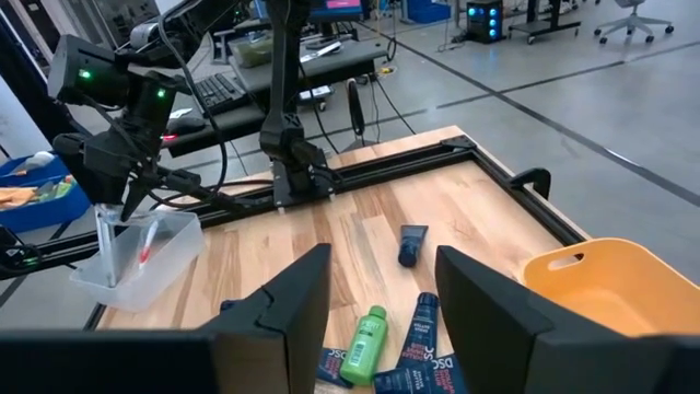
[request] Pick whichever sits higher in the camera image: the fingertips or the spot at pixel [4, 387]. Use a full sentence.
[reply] In the camera image, the fingertips appear higher than the spot at pixel [4, 387].
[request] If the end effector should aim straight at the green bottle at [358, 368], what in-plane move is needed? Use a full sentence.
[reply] In the plane at right angles to the fingers, the tool must move to align with the green bottle at [358, 368] by 0.1 inches left and 10.3 inches down.
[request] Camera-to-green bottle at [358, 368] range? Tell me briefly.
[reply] The green bottle at [358, 368] sits 15.7 inches from the camera.
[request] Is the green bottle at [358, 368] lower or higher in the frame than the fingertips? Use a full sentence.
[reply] In the frame, the green bottle at [358, 368] appears lower than the fingertips.
